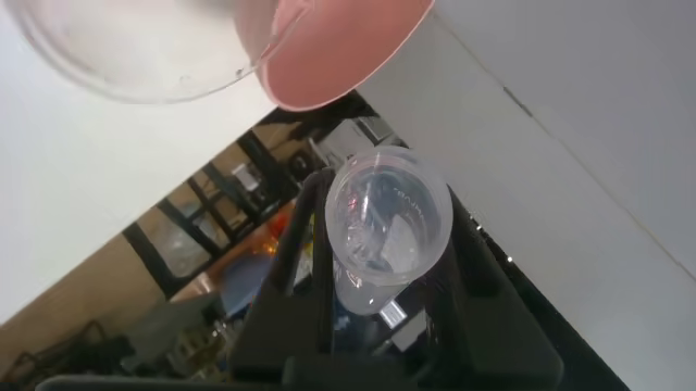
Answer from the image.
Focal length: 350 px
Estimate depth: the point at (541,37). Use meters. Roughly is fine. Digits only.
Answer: 0.33
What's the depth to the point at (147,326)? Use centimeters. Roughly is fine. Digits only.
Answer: 220
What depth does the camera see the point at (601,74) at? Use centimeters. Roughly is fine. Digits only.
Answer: 31
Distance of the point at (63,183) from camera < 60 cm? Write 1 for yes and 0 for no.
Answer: 1
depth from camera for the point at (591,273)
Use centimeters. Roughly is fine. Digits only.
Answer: 42
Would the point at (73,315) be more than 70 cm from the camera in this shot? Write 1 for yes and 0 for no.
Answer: 1
